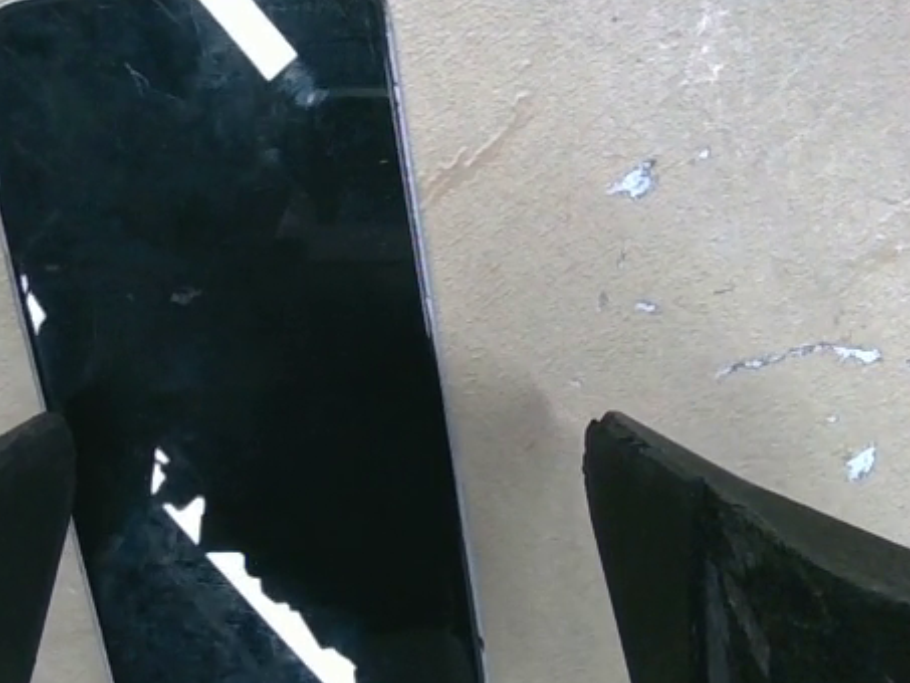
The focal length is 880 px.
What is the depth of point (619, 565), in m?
0.131
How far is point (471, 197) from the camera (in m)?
0.153
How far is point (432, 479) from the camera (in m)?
0.157
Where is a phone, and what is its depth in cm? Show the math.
Position in the image: (181, 91)
Opposite edges: (46, 401), (433, 333)
Apparent size = √((433 - 46)² + (401 - 333)²) = 393 px
Real size ≈ 7.0 cm
Depth = focal length × real size / apparent size = 880 × 7.0 / 393 = 15.7 cm
